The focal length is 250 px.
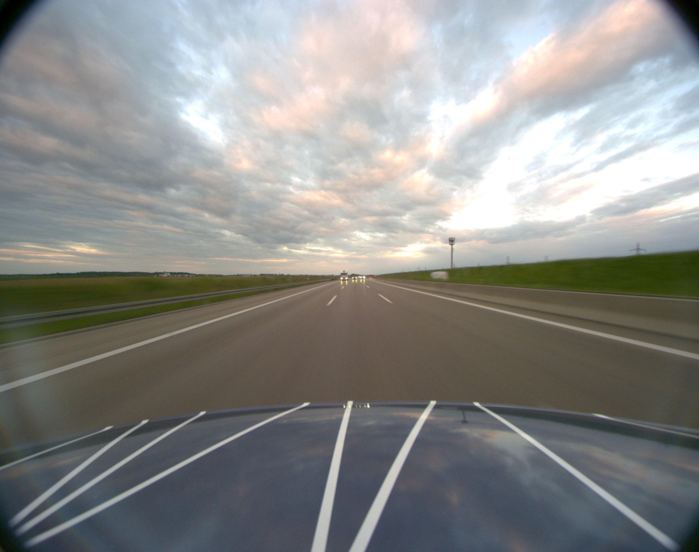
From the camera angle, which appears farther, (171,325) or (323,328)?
(171,325)

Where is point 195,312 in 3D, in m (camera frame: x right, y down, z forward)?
(-8.02, 1.75, 12.69)

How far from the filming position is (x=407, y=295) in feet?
65.1

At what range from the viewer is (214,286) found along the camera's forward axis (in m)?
21.0

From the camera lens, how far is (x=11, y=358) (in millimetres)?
5638

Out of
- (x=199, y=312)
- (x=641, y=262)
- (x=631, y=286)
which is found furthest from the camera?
(x=641, y=262)

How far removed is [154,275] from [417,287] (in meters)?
22.4

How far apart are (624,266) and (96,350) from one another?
44562 millimetres

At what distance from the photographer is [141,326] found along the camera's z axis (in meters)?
9.26

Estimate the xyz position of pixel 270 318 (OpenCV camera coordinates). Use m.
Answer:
(-3.29, 1.65, 10.09)

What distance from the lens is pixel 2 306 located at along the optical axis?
8264mm

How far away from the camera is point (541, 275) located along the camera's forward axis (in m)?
39.3

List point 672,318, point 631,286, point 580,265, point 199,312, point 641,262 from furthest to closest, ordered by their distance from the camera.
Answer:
point 580,265, point 641,262, point 631,286, point 199,312, point 672,318

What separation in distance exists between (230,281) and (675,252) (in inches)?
1824

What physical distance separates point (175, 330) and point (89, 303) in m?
6.30

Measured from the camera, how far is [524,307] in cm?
990

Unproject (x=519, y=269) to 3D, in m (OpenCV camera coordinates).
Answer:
(32.37, -1.84, 47.01)

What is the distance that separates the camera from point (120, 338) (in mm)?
7354

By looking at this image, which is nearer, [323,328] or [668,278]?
[323,328]

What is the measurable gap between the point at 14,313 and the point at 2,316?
13.6 inches

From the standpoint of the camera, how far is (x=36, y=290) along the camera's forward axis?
966 centimetres

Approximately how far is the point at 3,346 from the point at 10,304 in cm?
354

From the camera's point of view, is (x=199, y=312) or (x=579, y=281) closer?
(x=199, y=312)
